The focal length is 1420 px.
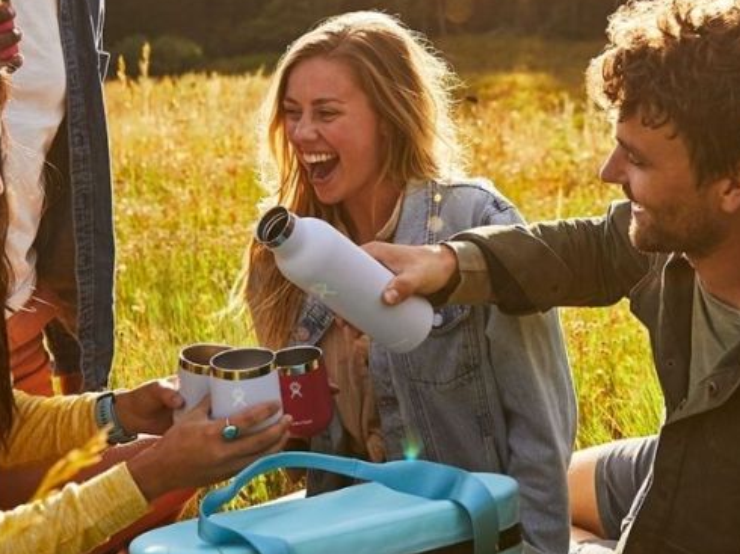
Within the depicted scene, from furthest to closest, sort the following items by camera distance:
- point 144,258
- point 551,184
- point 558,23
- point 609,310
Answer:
point 558,23 → point 551,184 → point 144,258 → point 609,310

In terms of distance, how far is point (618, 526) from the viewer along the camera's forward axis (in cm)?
422

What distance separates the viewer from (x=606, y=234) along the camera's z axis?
364cm

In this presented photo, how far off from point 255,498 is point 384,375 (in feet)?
2.38

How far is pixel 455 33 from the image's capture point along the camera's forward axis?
68.5 m

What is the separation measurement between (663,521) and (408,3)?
65990mm

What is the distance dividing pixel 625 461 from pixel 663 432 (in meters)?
1.02

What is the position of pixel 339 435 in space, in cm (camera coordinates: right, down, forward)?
(-9, 47, 421)

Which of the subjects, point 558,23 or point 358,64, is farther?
point 558,23

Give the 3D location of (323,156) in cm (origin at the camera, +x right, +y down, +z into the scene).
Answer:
(-13, -35, 412)

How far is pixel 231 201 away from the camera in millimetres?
8909

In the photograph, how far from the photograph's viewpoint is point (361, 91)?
4.11 meters

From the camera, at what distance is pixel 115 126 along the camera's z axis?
12018 millimetres

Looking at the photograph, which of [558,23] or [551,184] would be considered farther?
[558,23]

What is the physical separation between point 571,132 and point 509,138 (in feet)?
2.19

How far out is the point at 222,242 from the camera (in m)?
7.48

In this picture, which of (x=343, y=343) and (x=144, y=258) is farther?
(x=144, y=258)

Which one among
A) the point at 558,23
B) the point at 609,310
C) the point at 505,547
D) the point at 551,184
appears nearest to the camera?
the point at 505,547

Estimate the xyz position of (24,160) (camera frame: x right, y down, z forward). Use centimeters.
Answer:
(-106, -36, 448)

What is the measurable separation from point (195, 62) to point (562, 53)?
15.3 metres

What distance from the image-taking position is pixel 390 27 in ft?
13.9

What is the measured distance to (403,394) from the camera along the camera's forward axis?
158 inches

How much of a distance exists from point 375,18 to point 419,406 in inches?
45.8
